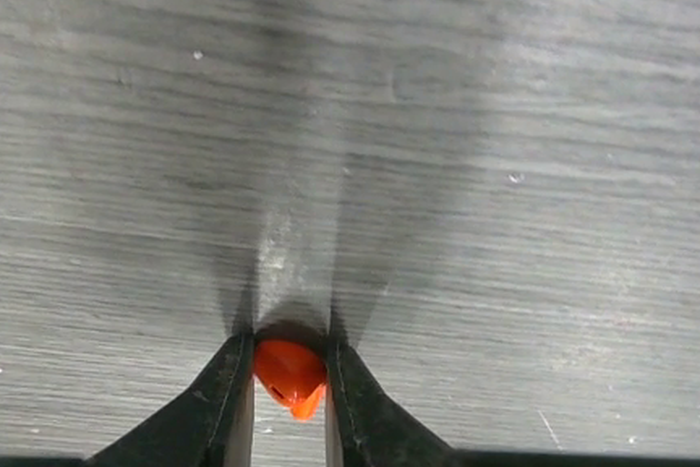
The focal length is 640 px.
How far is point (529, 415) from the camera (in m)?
0.172
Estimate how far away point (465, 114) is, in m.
0.102
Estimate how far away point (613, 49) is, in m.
0.094
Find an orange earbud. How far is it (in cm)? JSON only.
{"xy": [290, 373], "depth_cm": 14.2}
